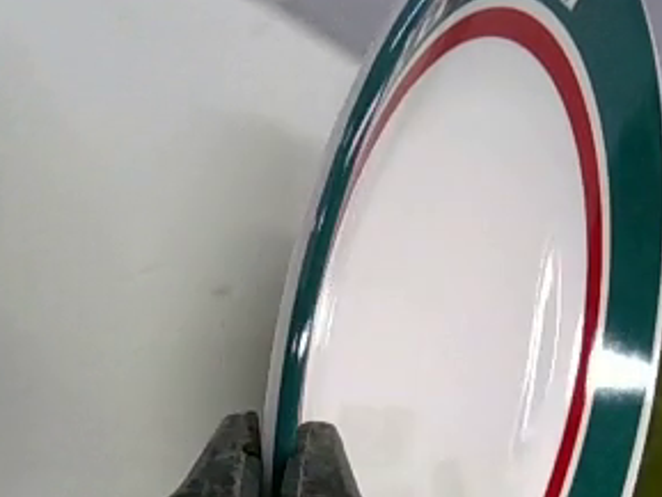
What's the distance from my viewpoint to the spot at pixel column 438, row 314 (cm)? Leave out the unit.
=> 20.7
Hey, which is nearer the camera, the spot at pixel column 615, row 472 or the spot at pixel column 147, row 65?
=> spot at pixel column 615, row 472
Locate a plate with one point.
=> column 484, row 264
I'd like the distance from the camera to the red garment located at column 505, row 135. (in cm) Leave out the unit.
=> no red garment visible
